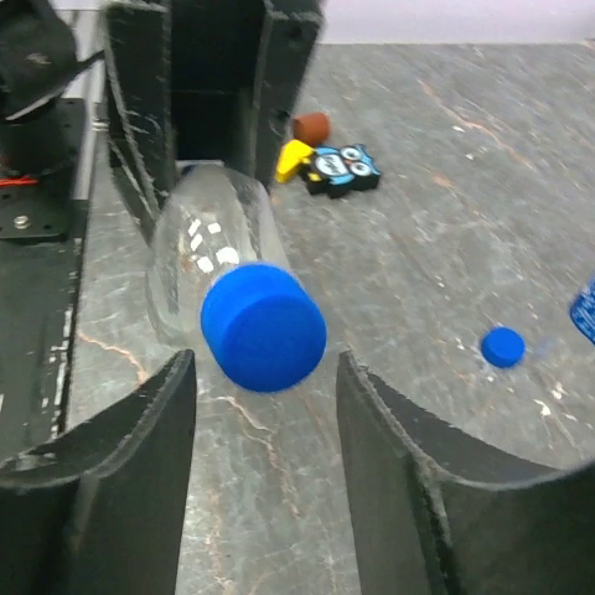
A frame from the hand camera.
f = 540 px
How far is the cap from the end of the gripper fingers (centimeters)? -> 2.0 centimeters.
